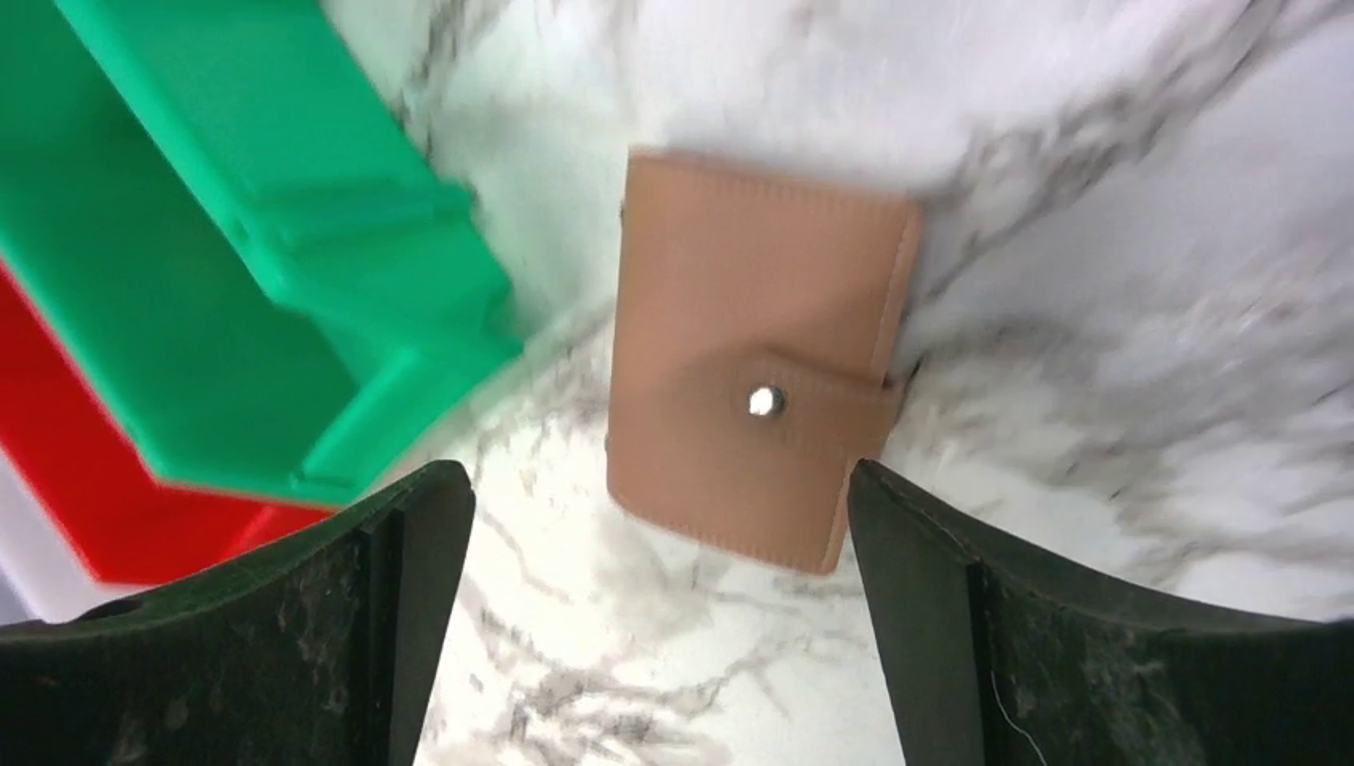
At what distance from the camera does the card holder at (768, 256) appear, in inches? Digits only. 6.5
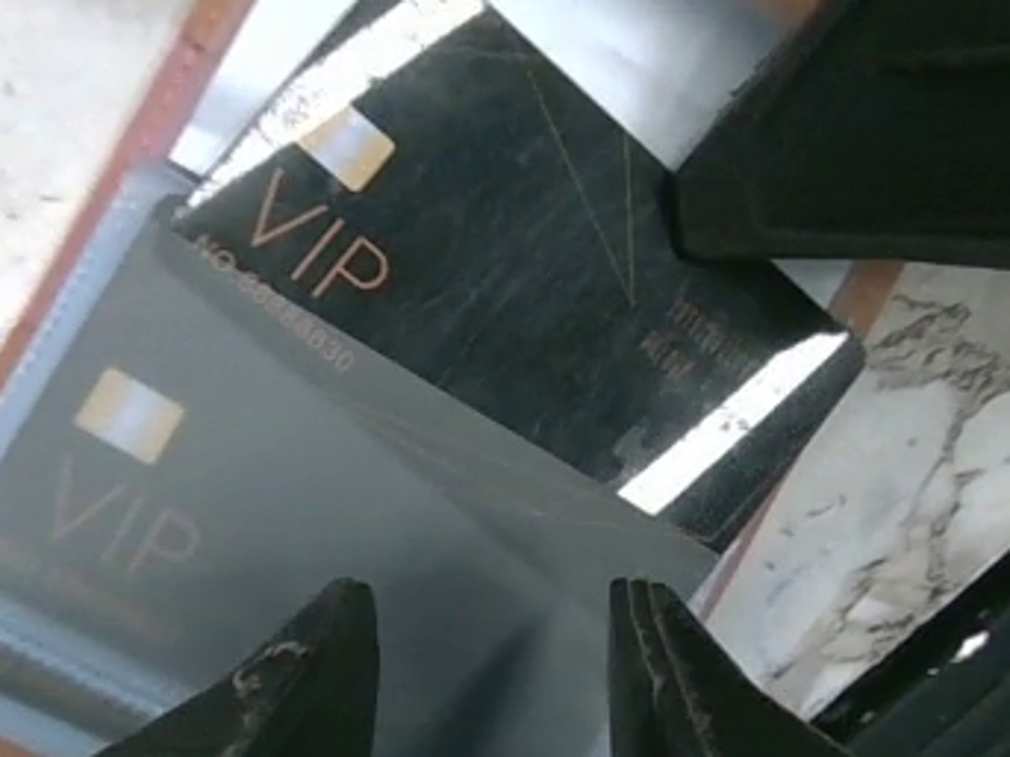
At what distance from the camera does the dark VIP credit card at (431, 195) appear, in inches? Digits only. 6.6
